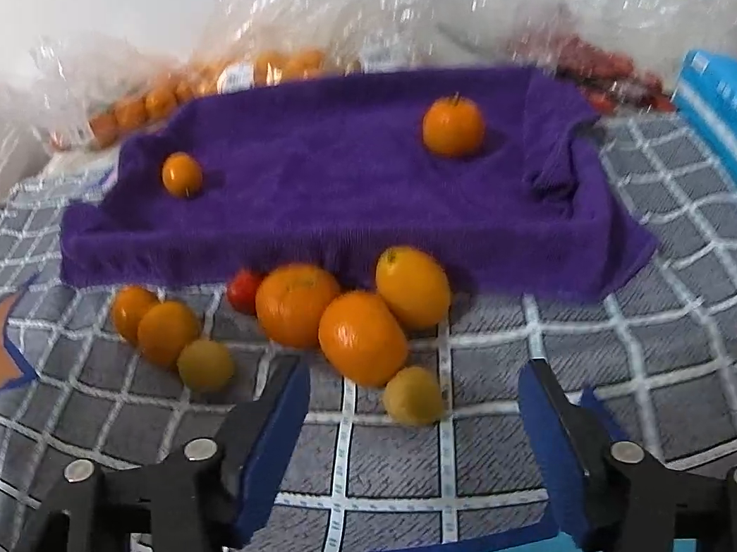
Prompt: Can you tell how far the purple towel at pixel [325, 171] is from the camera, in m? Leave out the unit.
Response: 0.301

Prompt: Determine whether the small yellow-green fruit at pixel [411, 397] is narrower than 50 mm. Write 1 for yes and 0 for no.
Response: 1

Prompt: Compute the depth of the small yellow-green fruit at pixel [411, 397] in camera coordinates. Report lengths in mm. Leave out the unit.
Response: 163

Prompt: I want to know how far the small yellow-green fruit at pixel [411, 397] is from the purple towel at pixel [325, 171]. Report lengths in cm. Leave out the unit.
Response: 19.0

